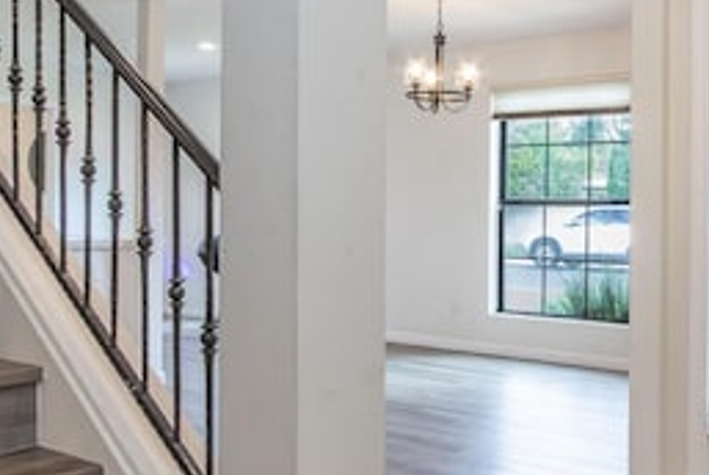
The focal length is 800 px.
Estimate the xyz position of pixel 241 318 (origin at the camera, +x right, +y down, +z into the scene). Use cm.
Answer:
(-20, 15, 158)

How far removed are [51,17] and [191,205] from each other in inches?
131

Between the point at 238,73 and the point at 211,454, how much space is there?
32.1 inches

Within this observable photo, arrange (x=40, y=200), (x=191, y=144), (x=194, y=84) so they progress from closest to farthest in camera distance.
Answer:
(x=191, y=144) → (x=40, y=200) → (x=194, y=84)

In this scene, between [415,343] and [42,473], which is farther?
[415,343]

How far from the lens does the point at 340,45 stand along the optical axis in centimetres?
152

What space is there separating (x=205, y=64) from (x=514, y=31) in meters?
3.57

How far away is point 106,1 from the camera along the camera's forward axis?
5.96m

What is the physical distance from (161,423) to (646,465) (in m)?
2.06

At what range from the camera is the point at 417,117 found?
7.34m

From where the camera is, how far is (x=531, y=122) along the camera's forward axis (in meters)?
6.72

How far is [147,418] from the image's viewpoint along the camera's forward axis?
191 cm

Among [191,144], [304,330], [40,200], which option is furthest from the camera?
[40,200]

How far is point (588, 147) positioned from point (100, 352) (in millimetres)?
5146

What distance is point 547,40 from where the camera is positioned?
6388mm

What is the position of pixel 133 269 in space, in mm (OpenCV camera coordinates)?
(-1449, 203, 5763)

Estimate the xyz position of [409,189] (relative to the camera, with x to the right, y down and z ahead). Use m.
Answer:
(0.54, -0.46, 7.46)

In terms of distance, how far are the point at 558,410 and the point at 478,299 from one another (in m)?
2.16

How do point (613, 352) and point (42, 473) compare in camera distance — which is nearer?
point (42, 473)

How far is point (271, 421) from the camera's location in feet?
5.01

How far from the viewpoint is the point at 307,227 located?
4.85 feet

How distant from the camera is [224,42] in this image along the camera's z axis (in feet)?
5.29
